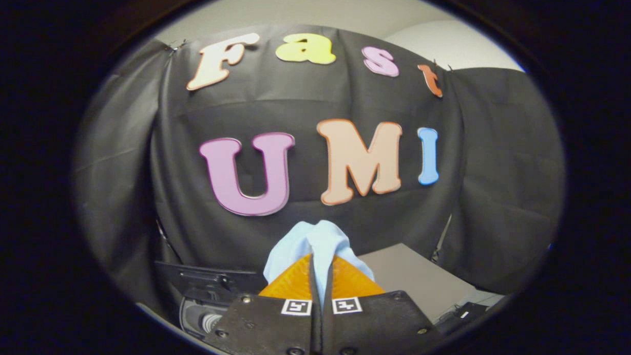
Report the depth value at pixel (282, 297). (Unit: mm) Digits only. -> 67
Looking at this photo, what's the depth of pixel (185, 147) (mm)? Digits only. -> 458
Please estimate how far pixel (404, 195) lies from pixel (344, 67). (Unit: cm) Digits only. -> 64.4
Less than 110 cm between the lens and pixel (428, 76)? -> yep
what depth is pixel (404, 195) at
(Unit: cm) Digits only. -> 63.4
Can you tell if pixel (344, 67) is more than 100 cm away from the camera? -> nope
